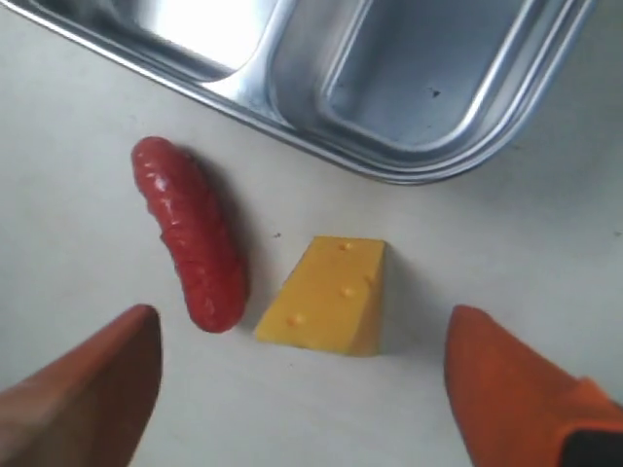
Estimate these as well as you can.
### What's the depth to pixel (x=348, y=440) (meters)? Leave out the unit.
0.217

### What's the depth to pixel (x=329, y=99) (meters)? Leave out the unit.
0.209

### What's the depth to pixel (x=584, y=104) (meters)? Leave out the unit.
0.184

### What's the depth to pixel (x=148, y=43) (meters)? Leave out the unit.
0.231

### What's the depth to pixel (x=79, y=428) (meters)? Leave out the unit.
0.071

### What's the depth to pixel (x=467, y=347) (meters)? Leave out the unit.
0.098

